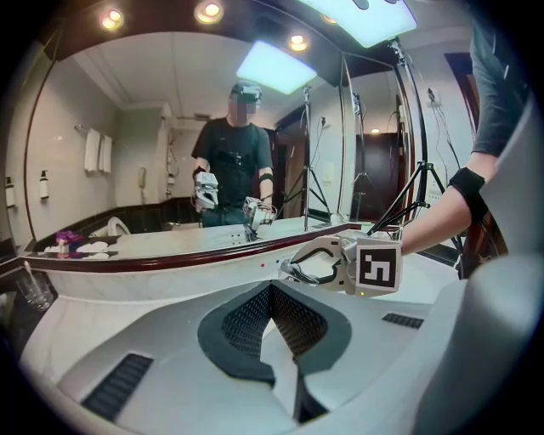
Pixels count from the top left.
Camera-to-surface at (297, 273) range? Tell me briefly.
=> Looks like 26.7 centimetres.
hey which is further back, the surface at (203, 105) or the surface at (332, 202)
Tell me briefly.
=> The surface at (203, 105) is the more distant one.
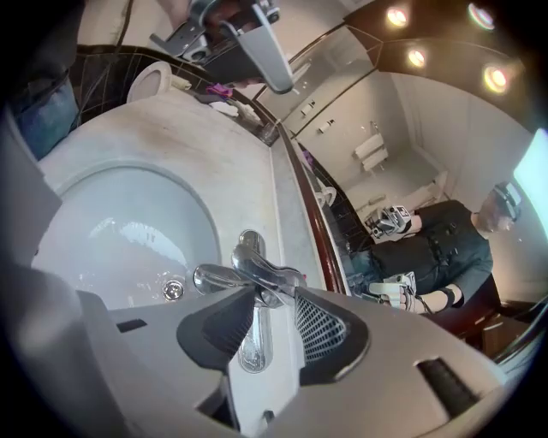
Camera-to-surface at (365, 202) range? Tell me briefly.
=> Looks like 150.2 centimetres.
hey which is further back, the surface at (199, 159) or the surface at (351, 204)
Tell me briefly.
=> The surface at (351, 204) is the more distant one.
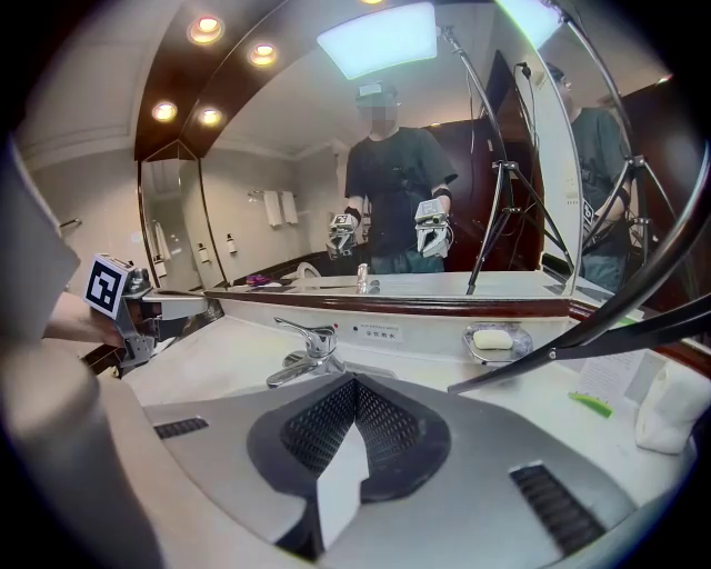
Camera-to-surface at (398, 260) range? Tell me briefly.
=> Looks like 87.4 centimetres.
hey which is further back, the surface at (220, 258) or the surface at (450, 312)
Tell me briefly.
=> The surface at (220, 258) is the more distant one.
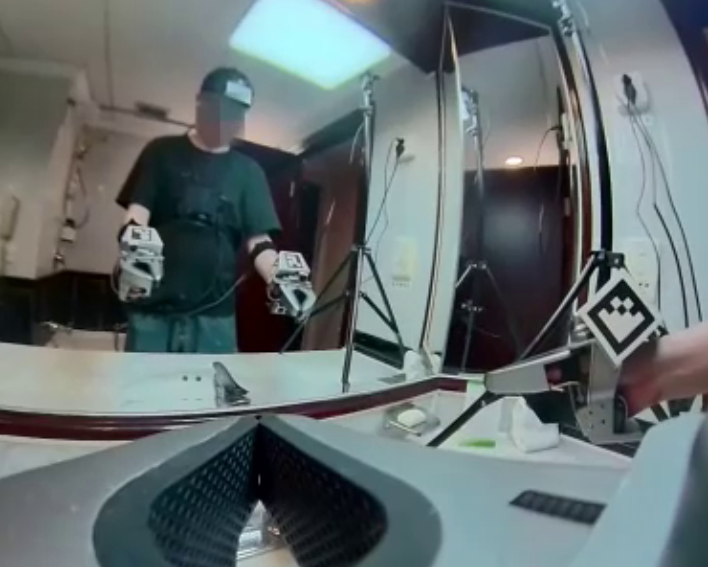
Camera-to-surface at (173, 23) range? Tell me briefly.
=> Looks like 92.4 centimetres.
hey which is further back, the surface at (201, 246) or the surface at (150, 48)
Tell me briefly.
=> The surface at (150, 48) is the more distant one.
